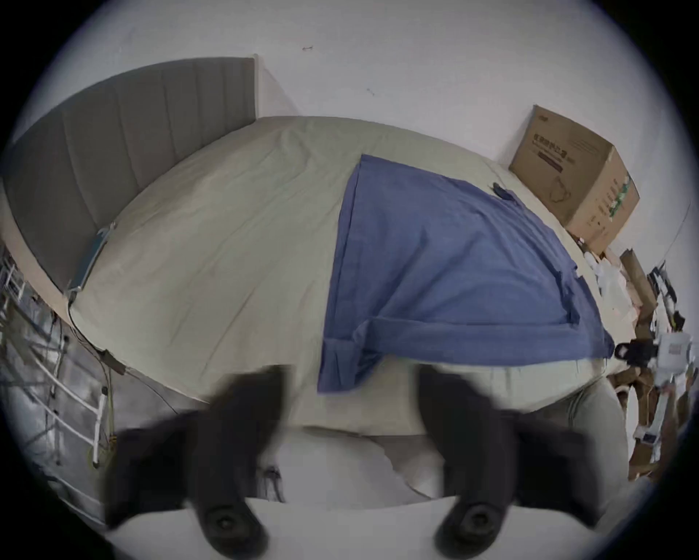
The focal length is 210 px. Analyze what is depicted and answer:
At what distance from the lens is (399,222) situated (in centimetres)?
31.0

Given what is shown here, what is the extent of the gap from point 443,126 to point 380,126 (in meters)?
0.371

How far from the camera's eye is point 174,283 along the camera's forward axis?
19.4 cm

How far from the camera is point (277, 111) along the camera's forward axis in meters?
0.813

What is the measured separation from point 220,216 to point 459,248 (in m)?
0.381

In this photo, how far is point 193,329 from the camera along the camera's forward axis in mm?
169

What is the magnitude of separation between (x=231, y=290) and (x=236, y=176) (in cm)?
29.8

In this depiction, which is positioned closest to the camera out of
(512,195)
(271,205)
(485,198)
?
(271,205)

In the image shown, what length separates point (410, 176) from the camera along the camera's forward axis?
0.432 meters

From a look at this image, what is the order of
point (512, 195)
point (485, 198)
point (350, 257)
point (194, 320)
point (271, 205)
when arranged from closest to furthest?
point (194, 320)
point (350, 257)
point (271, 205)
point (485, 198)
point (512, 195)

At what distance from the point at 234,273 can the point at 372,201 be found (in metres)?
0.246

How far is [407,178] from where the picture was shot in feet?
1.387

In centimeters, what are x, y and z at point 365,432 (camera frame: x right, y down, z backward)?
(1.3, 12.4, -14.0)

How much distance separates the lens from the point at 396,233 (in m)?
0.293

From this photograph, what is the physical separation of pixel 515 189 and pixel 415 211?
27.64 inches

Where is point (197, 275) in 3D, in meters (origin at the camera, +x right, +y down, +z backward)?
(-0.183, -0.007, -0.207)

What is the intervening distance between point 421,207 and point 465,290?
182mm

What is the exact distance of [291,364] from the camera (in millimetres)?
170

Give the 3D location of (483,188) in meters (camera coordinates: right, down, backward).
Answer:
(0.408, -0.283, -0.505)

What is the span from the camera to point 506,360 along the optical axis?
193 mm

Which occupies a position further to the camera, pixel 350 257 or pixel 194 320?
pixel 350 257

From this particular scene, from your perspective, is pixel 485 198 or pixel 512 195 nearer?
pixel 485 198
